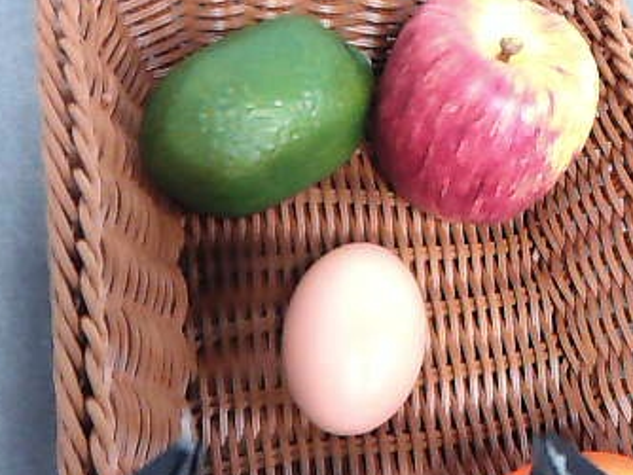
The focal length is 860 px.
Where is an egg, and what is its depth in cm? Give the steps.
Pixel: (357, 313)
Edges: (355, 245), (355, 434)
Size in the image = 434 - 245 = 189 px
Actual size ≈ 5.7 cm
Depth = focal length * actual size / size in the image = 860 * 5.7 / 189 = 25.9 cm
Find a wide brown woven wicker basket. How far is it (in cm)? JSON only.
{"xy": [588, 322], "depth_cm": 29.6}
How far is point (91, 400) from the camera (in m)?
0.208
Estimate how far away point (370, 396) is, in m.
0.246
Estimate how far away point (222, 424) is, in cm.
26.5
